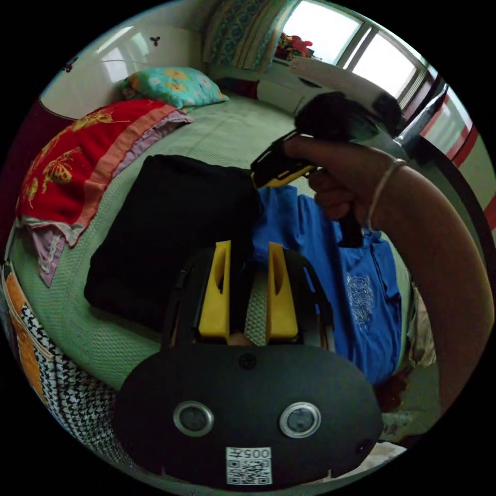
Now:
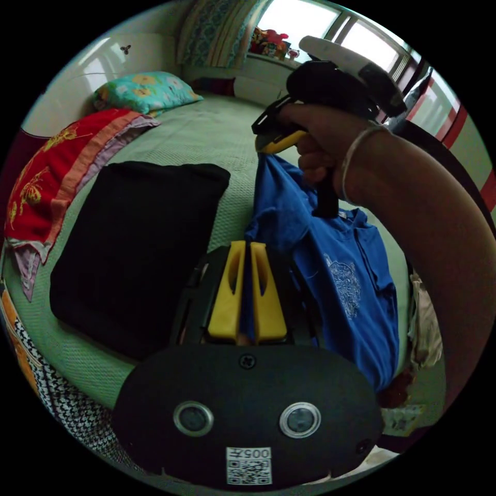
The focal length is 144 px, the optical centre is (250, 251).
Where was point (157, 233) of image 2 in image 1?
[215, 227]
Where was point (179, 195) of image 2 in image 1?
[232, 195]
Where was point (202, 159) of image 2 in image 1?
[242, 162]
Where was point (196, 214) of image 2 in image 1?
[250, 215]
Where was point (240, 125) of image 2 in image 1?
[269, 131]
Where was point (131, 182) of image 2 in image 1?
[180, 176]
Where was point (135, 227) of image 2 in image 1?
[192, 220]
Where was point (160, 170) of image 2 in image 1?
[209, 169]
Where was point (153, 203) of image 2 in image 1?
[208, 200]
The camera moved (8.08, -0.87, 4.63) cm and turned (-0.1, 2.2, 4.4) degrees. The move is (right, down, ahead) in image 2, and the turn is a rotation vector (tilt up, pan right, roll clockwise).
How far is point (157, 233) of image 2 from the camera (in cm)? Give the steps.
Match in image 1: (215, 227)
Lens distortion: too large to triangulate
Depth: about 21.6 cm
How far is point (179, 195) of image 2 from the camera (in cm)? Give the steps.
Match in image 1: (232, 195)
Lens distortion: too large to triangulate
Depth: about 25.4 cm
